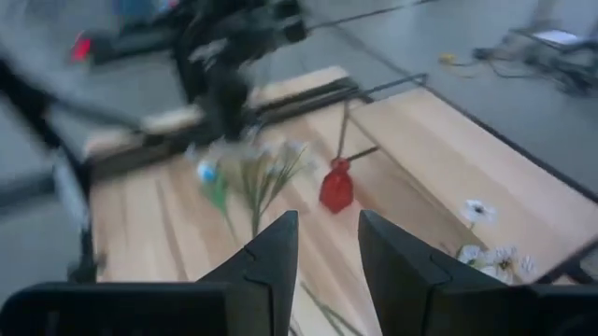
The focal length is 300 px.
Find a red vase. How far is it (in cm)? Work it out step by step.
Location: (334, 190)
Opposite edges: (321, 186), (352, 186)
Size in the image = 352 - 321 = 31 px
True size ≈ 5.9 cm
Depth = focal length · true size / size in the image = 300 · 5.9 / 31 = 57.1 cm
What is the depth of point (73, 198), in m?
0.591
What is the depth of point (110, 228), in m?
0.593
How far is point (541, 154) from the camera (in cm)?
196.7
